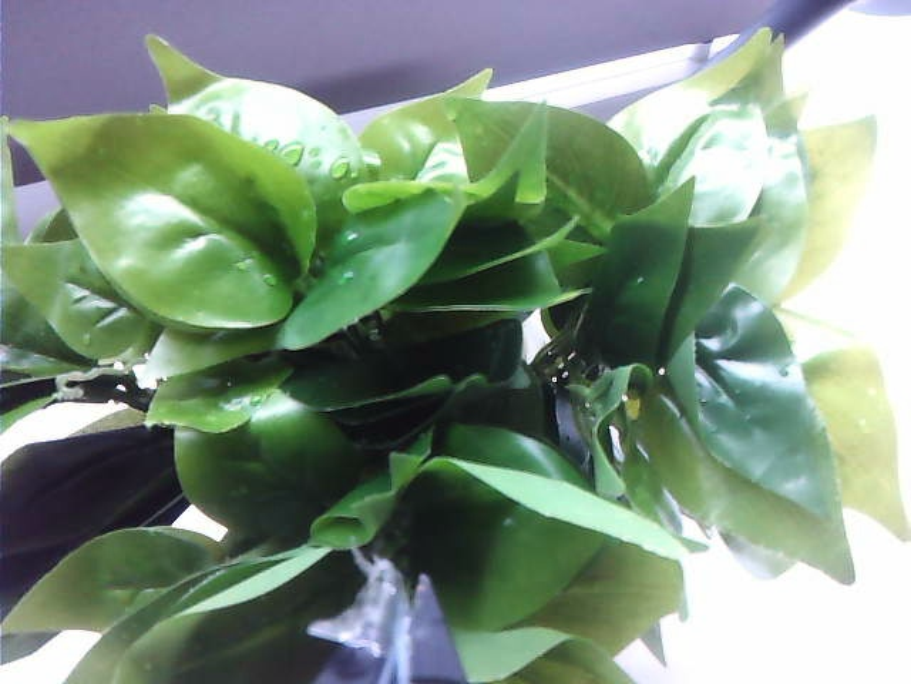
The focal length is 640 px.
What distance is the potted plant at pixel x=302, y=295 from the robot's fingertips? 3.8 in
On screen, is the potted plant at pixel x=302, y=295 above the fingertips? yes
